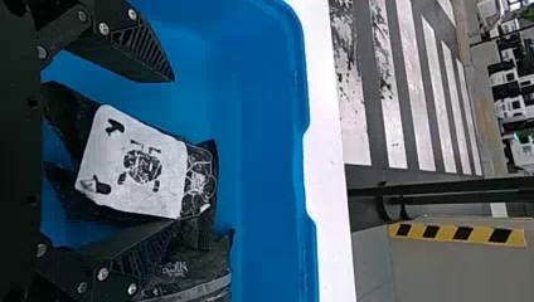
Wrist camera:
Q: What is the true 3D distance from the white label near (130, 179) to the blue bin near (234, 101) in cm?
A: 14.8
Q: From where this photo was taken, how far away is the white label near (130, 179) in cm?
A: 16.3
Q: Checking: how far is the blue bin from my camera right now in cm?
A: 28.5
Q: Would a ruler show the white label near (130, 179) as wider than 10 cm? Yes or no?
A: No.
